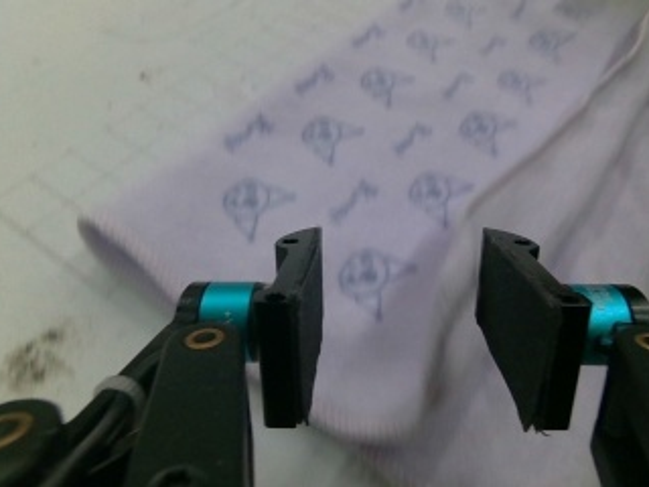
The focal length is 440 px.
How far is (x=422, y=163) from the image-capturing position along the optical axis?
0.213 metres

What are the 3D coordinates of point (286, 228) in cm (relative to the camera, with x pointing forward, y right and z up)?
(18.6, -1.5, 0.6)

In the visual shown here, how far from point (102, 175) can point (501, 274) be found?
17.8 cm

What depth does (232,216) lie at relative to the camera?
186 mm

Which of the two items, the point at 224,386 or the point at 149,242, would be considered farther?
the point at 149,242

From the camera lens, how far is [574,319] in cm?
6.8

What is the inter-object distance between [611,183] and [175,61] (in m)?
0.245

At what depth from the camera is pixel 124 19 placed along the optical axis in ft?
0.901

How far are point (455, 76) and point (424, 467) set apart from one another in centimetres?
21.7

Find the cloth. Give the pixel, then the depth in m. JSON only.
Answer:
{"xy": [406, 191], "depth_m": 0.201}

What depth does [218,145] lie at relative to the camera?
208 millimetres

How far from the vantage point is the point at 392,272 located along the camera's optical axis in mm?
175

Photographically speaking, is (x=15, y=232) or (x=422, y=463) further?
(x=15, y=232)

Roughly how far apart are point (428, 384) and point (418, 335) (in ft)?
0.069

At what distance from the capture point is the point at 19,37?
0.843 feet

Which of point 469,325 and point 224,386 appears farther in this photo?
point 469,325

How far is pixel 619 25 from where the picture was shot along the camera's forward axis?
0.992 ft

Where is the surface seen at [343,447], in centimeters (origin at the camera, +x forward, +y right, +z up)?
(13.4, 0.6, -6.2)
